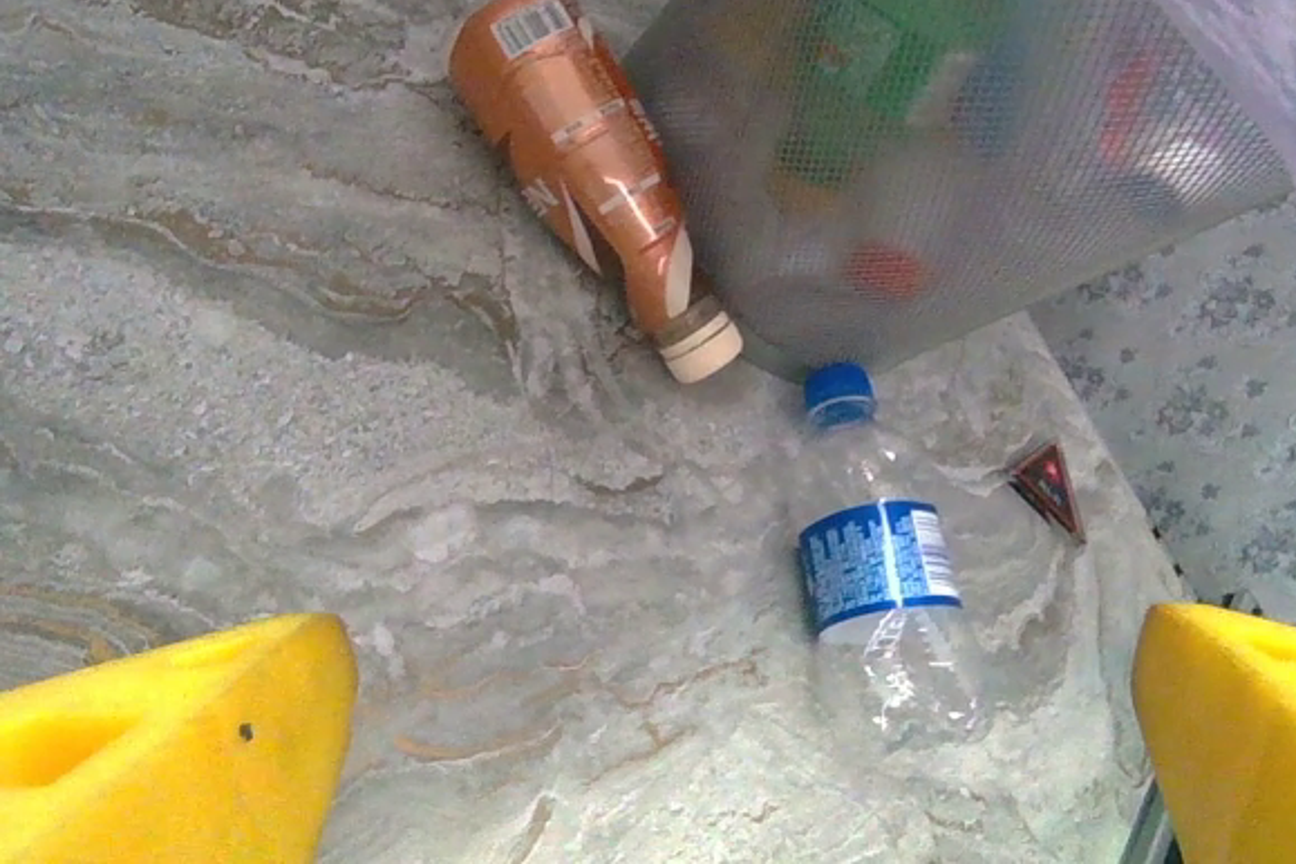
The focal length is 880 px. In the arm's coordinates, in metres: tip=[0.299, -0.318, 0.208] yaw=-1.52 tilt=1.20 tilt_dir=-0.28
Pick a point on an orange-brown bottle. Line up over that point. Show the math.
Orange-brown bottle: pixel (549, 92)
Spot straight below the gripper: (249, 830)
Offset right in the image: about 0.018 m
Offset up in the image: about 0.234 m
Image right, in the arm's axes = (cos(yaw), sin(yaw)) = (cos(-1.52), sin(-1.52)) = (0.051, -0.999)
Image up, in the arm's axes = (-sin(yaw), cos(yaw)) = (0.999, 0.051)
Move = offset right * image right + offset up * image up = 0.018 * (0.051, -0.999) + 0.234 * (0.999, 0.051) = (0.235, -0.006) m
Target = tip + move = (0.299, -0.318) + (0.235, -0.006) = (0.534, -0.324) m
Distance to move = sqrt(0.235^2 + (-0.006)^2) = 0.235 m
Lined up already (within 0.02 m)? 0.235 >= 0.02, so no
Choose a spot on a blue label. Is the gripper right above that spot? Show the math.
Blue label: pixel (878, 556)
Spot straight below the gripper: (249, 830)
Offset right in the image: about 0.182 m
Offset up in the image: about 0.101 m
Image right, in the arm's axes = (cos(yaw), sin(yaw)) = (cos(-1.52), sin(-1.52)) = (0.051, -0.999)
Image up, in the arm's axes = (-sin(yaw), cos(yaw)) = (0.999, 0.051)
Move = offset right * image right + offset up * image up = 0.182 * (0.051, -0.999) + 0.101 * (0.999, 0.051) = (0.110, -0.177) m
Target = tip + move = (0.299, -0.318) + (0.110, -0.177) = (0.409, -0.495) m
Distance to move = sqrt(0.110^2 + (-0.177)^2) = 0.208 m
Lined up (within 0.02 m)? 0.208 >= 0.02, so no
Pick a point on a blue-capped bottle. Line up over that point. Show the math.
Blue-capped bottle: pixel (898, 650)
Spot straight below the gripper: (249, 830)
Offset right in the image: about 0.190 m
Offset up in the image: about 0.067 m
Image right, in the arm's axes = (cos(yaw), sin(yaw)) = (cos(-1.52), sin(-1.52)) = (0.051, -0.999)
Image up, in the arm's axes = (-sin(yaw), cos(yaw)) = (0.999, 0.051)
Move = offset right * image right + offset up * image up = 0.190 * (0.051, -0.999) + 0.067 * (0.999, 0.051) = (0.077, -0.186) m
Target = tip + move = (0.299, -0.318) + (0.077, -0.186) = (0.376, -0.504) m
Distance to move = sqrt(0.077^2 + (-0.186)^2) = 0.201 m
Lined up already (within 0.02 m)? 0.201 >= 0.02, so no
